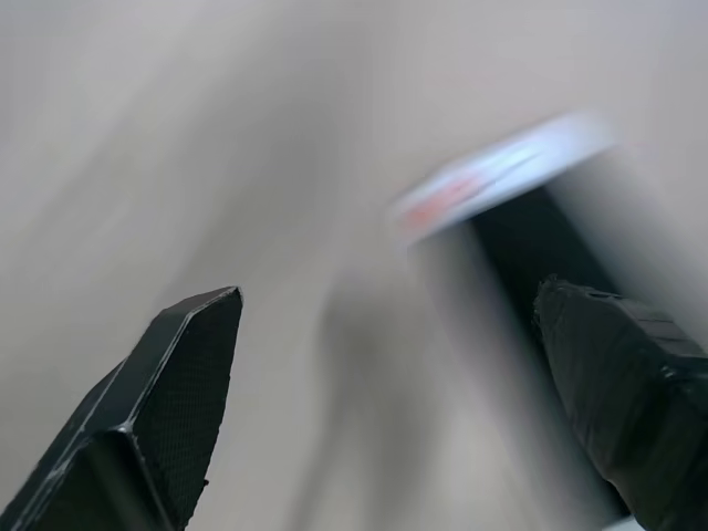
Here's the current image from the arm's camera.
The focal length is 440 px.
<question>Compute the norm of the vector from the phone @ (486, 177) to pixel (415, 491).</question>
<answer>8.4 cm</answer>
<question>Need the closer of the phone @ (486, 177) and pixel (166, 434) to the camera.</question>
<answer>Pixel (166, 434)</answer>
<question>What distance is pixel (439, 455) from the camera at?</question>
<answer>10.7 cm</answer>
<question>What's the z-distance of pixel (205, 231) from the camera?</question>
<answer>13.2 cm</answer>
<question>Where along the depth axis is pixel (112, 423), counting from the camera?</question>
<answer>5.6 cm</answer>
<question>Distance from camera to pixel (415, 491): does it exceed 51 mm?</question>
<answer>Yes</answer>
